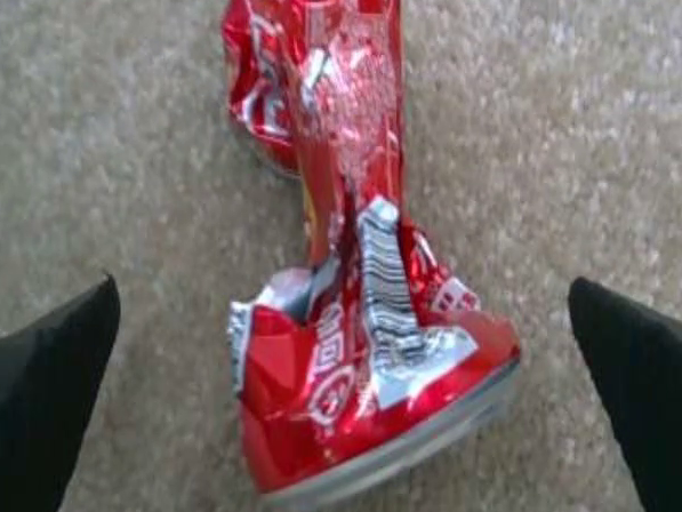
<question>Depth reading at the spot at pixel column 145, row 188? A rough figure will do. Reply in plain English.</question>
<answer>The camera is 16 cm from the spot at pixel column 145, row 188.</answer>
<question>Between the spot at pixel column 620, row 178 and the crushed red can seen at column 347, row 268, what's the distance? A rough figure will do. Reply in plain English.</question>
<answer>Somewhere around 9 cm.</answer>
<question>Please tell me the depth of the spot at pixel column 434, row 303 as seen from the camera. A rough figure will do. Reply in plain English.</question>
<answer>11 cm.</answer>
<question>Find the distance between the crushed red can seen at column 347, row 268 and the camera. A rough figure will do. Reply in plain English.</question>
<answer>Somewhere near 11 cm.</answer>
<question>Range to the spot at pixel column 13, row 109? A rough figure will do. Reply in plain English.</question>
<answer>18 cm from the camera.</answer>
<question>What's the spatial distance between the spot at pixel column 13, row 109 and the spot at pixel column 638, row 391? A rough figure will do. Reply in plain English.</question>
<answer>Around 19 cm, point to point.</answer>
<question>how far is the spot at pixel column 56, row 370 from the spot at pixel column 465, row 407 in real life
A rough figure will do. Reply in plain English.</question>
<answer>Best guess: 7 cm.</answer>
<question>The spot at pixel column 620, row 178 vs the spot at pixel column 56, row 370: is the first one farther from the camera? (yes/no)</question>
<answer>Yes</answer>
